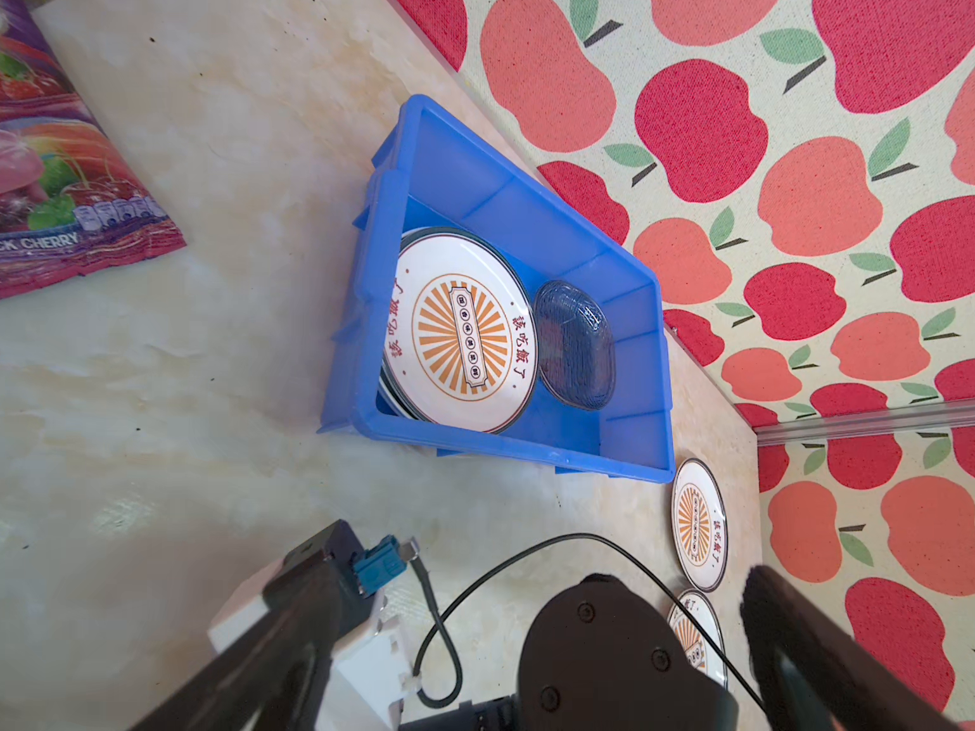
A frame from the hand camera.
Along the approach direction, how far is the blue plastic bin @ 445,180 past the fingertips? 35.3 centimeters forward.
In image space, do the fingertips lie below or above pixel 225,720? Above.
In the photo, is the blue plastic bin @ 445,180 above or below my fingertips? Above.
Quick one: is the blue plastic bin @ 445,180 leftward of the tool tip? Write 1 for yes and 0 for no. 1
